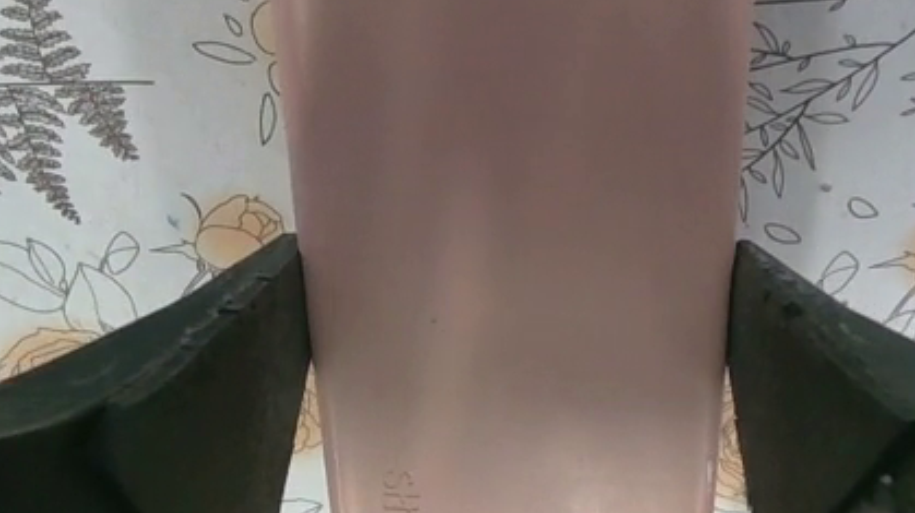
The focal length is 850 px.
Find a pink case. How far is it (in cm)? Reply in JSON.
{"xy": [505, 94], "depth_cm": 12.2}
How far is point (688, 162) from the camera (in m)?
0.13
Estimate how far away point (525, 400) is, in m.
0.14
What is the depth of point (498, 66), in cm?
12.1
